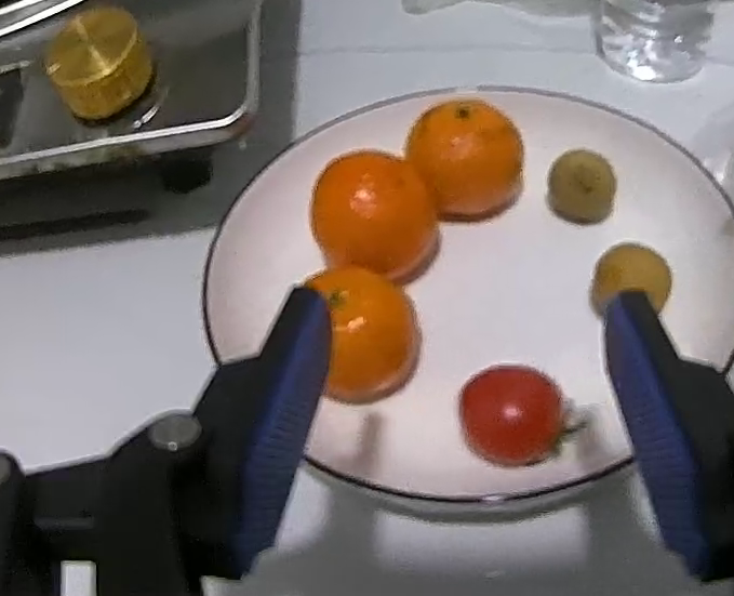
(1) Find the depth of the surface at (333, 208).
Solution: Roughly 8.3in.
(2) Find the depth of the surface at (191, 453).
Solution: Roughly 3.3in.
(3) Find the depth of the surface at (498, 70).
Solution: Roughly 13.0in.
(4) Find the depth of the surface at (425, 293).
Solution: Roughly 9.0in.
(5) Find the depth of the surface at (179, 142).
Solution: Roughly 8.8in.
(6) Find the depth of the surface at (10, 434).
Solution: Roughly 8.7in.
